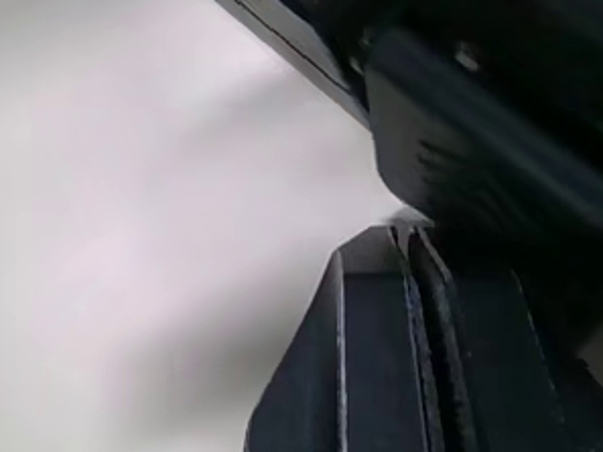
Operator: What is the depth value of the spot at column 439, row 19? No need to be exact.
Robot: Maybe 7 centimeters.
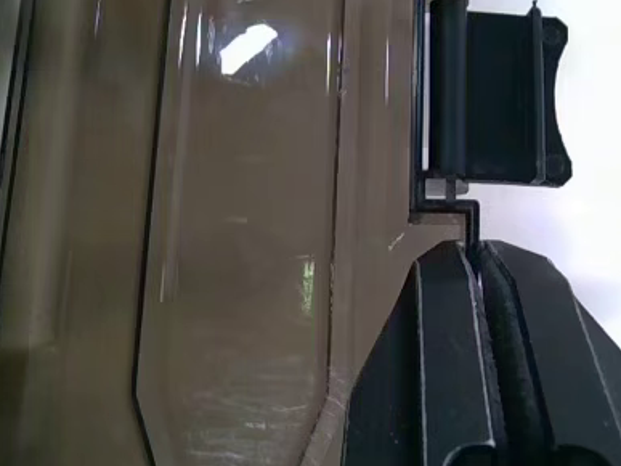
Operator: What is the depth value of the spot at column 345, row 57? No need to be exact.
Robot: Maybe 13 centimeters.
